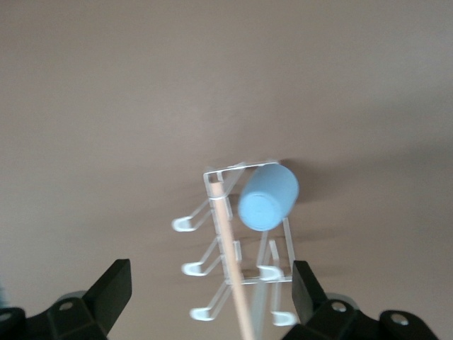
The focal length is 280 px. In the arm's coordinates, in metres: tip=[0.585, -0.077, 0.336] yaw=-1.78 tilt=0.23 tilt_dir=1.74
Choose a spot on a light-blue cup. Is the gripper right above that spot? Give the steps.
Light-blue cup: at (267, 197)
Spot straight below the gripper: (251, 198)
Error right in the image ≈ 0.020 m
Error up in the image ≈ 0.001 m
Image right, in the arm's axes = (cos(yaw), sin(yaw)) = (cos(-1.78), sin(-1.78)) = (-0.208, -0.978)
Image up, in the arm's axes = (-sin(yaw), cos(yaw)) = (0.978, -0.208)
Move = error right × image right + error up × image up = 0.020 × (-0.208, -0.978) + 0.001 × (0.978, -0.208) = (-0.003, -0.020) m
Target = tip + move = (0.585, -0.077) + (-0.003, -0.020) = (0.582, -0.097) m
Distance to move = √((-0.003)² + (-0.020)²) = 0.02022 m
Lined up (within 0.02 m)? 0.02022 ≥ 0.02, so no
